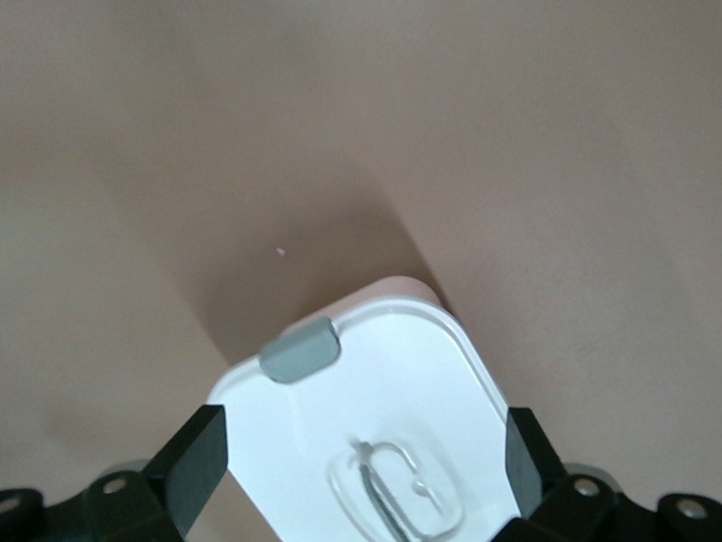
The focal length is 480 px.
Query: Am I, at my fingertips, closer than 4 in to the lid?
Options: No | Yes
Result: No
